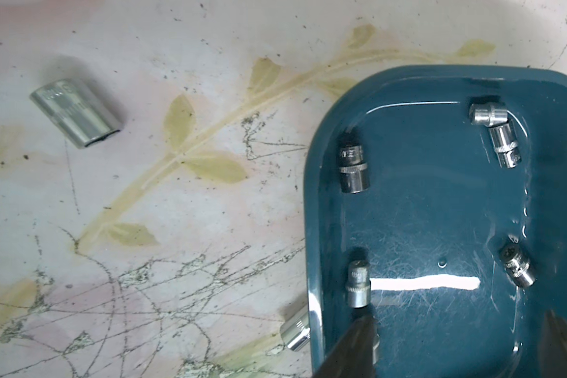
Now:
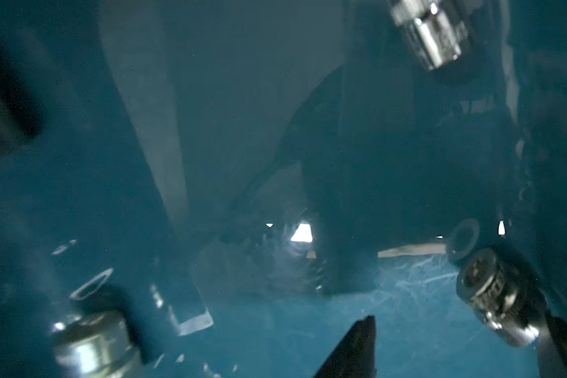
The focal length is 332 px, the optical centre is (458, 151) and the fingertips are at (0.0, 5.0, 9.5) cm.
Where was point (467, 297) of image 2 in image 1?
[507, 263]
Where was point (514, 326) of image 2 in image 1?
[525, 275]
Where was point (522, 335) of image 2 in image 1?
[528, 281]
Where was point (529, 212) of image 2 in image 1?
[534, 228]
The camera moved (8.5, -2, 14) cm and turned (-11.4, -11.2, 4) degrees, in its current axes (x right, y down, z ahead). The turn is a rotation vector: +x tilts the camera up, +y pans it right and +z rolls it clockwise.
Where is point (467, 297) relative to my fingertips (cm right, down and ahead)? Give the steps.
In image 1: (507, 263)
Lens distortion: small
Without the rotation = (507, 263) rotated by (11.4, 11.2, -4) degrees = (578, 191)
Shift in x = 578 - 467 = 111 px
Pixels from centre = 578 - 458 = 120 px
Depth = (focal length * move right - pixels from centre * move ahead) / shift = (332 * 8.5 - 120 * 14) / 111 = (2822 - 1680) / 111 = 1142 / 111 = 10.3 cm
Right of the camera ≈ 0.3 cm
Down from the camera ≈ 4.2 cm
From the fingertips = (right, down, depth) - fingertips = (0.3, 4.2, 10.3) - (0.0, 5.0, 9.5) = (0.3, -0.8, 0.8) cm
Would the fingertips close on that exact spot? maybe
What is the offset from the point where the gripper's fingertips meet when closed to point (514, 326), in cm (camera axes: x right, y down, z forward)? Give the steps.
In image 1: (525, 275)
Lens distortion: small
Without the rotation = (525, 275) rotated by (11.4, 11.2, -4) degrees = (597, 202)
Shift in y = 202 - 326 = -124 px
Pixels from centre = 202 - 151 = 51 px
Depth = (focal length * move down - pixels from centre * move ahead) / shift = (332 * (-2) - 51 * 14) / (-124) = (-664 - 714) / (-124) = -1378 / (-124) = 11.1 cm
Right of the camera ≈ 1.9 cm
Down from the camera ≈ 5.5 cm
From the fingertips = (right, down, depth) - fingertips = (1.9, 5.5, 11.1) - (0.0, 5.0, 9.5) = (1.9, 0.5, 1.6) cm
Would the fingertips close on that exact spot? maybe
